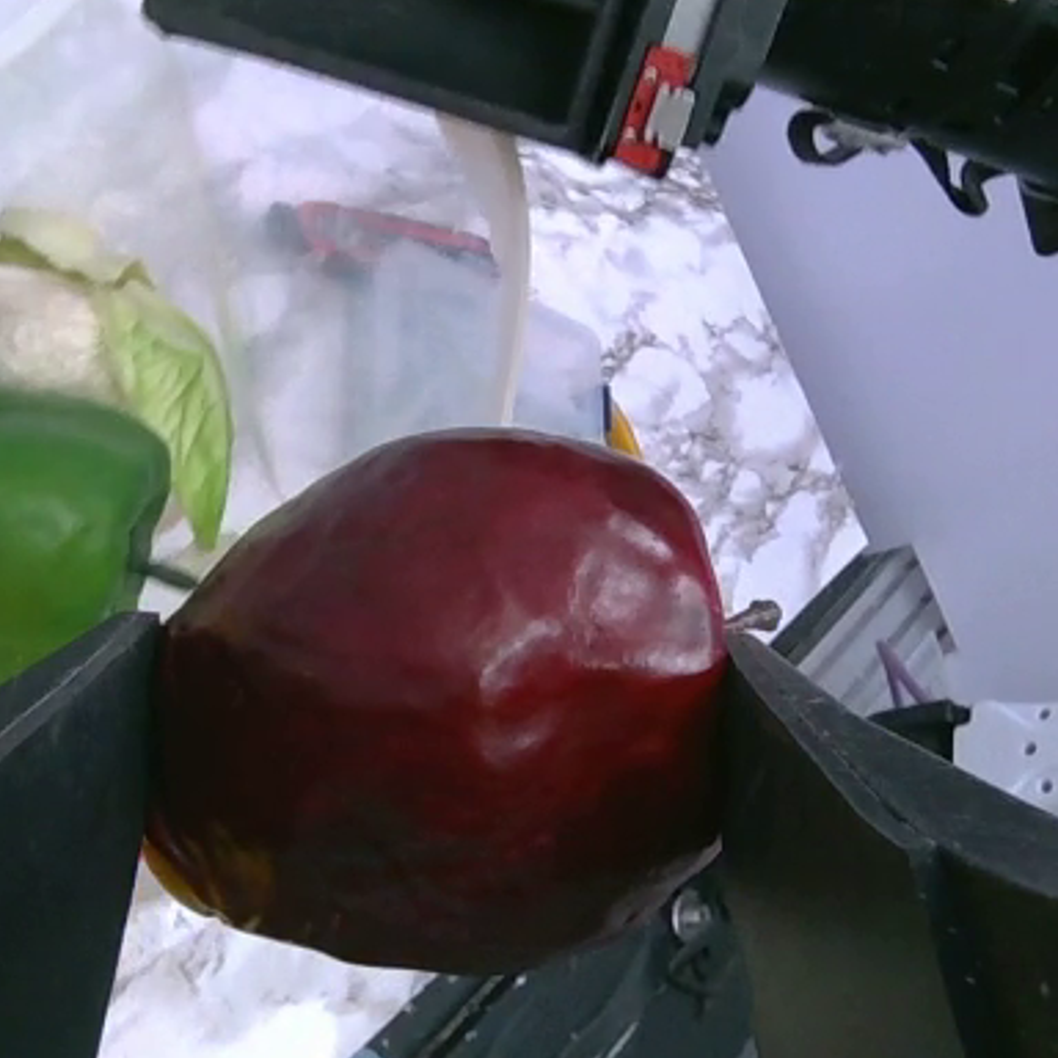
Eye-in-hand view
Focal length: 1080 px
- the dark red fruit width estimate: 65 mm
- further back: the dark red fruit or the green pepper: The green pepper
